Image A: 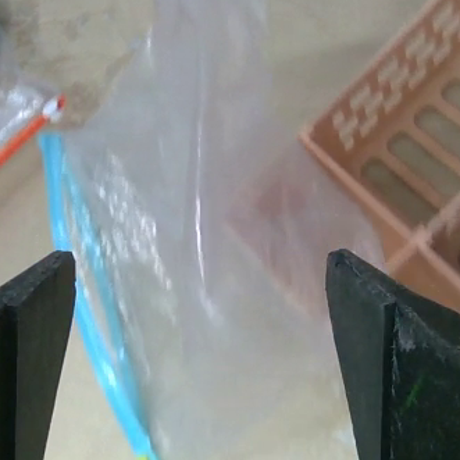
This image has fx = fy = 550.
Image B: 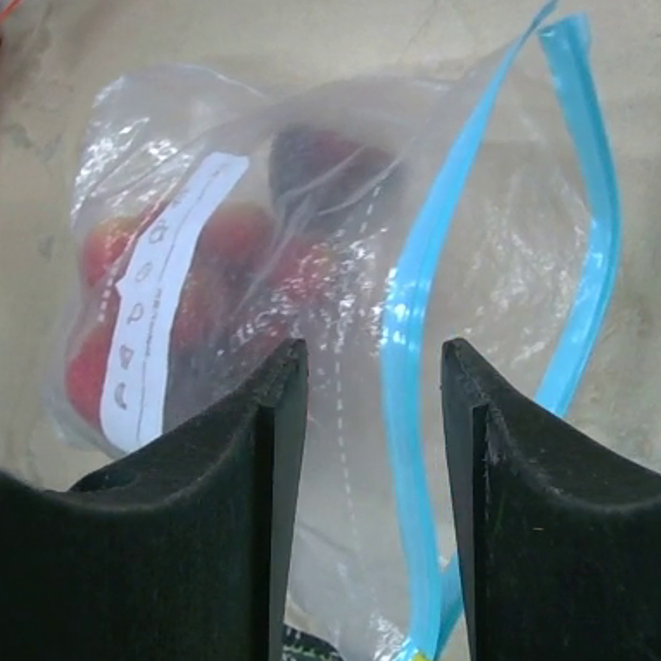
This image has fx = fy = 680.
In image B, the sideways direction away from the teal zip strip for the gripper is left.
